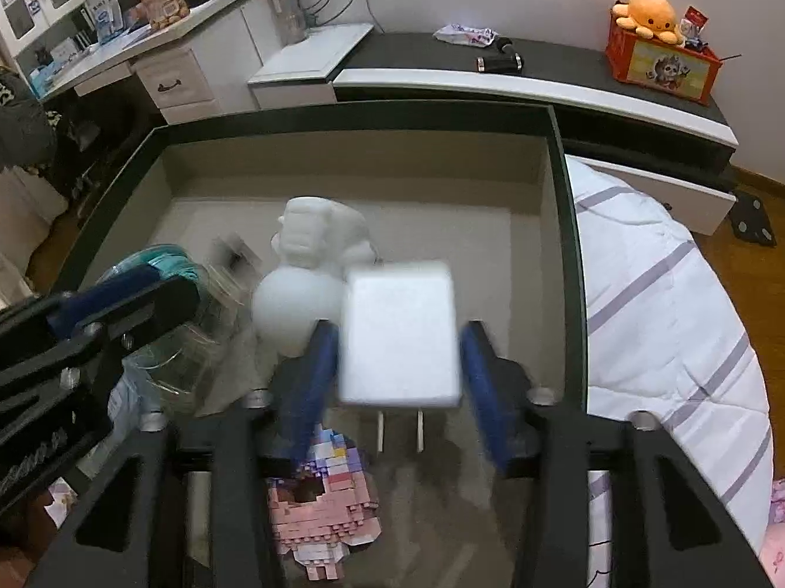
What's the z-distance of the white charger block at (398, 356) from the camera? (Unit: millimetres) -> I'd estimate 103 millimetres.
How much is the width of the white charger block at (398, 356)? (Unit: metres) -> Just about 0.036 metres.
